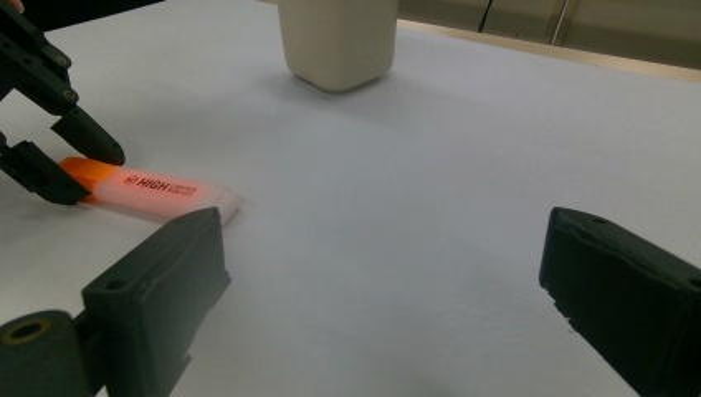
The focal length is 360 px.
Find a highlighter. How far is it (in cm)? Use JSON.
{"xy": [156, 192], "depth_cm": 19.9}
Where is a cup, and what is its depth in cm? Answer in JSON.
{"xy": [336, 42], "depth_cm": 27.4}
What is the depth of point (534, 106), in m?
0.29
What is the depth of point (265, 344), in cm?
15.1
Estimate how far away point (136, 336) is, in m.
0.06
